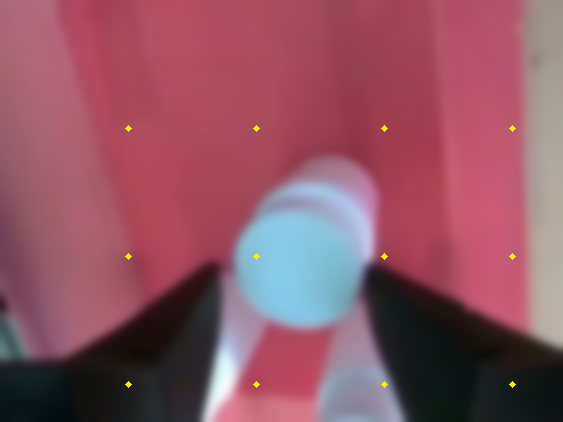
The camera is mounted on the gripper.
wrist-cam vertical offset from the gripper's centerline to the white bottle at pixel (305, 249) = Up: 0.4in
